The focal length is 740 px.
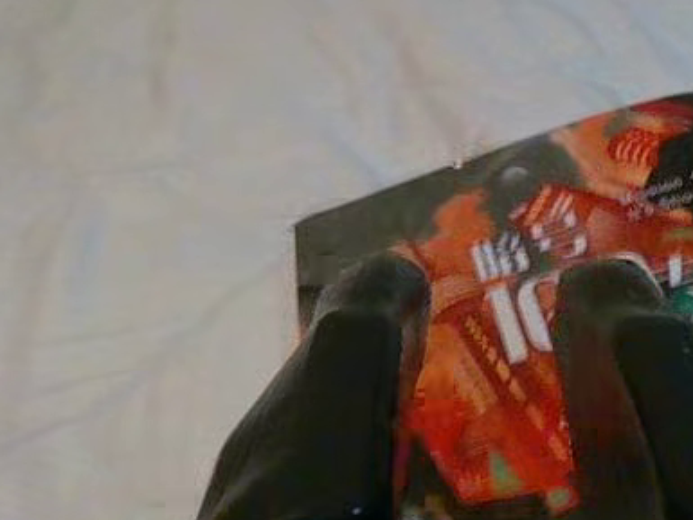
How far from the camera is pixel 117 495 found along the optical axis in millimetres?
203

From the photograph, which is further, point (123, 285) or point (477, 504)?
point (123, 285)

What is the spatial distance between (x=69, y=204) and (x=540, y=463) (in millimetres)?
239

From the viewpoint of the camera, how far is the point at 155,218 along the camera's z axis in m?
0.295

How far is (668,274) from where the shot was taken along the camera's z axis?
0.573 ft

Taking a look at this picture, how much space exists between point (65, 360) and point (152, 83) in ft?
0.638

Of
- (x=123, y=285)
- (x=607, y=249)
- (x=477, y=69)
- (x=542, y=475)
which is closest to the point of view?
(x=542, y=475)

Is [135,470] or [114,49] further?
[114,49]

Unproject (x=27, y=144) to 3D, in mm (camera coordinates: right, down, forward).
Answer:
(-156, -57, 376)

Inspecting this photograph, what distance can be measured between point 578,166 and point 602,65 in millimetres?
108

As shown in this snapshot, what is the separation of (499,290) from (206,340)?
0.321 ft

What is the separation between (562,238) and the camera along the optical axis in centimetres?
19.4

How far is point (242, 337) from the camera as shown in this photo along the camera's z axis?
0.233 m

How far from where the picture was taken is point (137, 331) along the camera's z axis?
9.76 inches

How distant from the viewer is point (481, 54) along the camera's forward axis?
1.083 feet

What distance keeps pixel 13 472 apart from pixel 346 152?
0.159m

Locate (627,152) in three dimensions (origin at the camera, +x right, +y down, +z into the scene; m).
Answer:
(0.083, -0.032, 0.208)

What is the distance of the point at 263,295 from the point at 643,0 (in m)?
0.233

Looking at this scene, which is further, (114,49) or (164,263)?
(114,49)

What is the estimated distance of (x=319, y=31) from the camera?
39.5cm

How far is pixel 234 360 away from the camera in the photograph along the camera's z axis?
8.93 inches

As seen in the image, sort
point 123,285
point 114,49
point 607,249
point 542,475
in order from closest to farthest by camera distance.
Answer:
point 542,475
point 607,249
point 123,285
point 114,49

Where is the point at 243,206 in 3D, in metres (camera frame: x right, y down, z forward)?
(-0.039, -0.021, 0.286)
